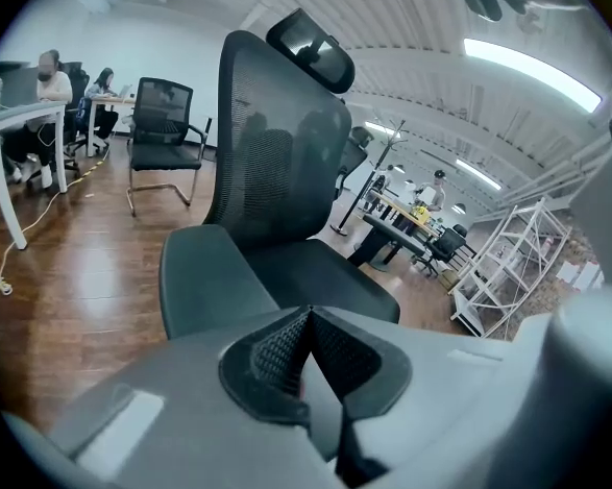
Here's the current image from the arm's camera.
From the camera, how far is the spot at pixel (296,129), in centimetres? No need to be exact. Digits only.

36

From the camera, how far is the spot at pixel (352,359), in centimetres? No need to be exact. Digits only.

7

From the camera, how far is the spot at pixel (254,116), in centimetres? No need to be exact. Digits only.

28

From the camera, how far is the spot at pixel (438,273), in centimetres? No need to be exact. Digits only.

264

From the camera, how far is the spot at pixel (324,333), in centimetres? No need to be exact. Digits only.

9

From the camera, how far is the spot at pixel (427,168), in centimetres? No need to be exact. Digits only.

375

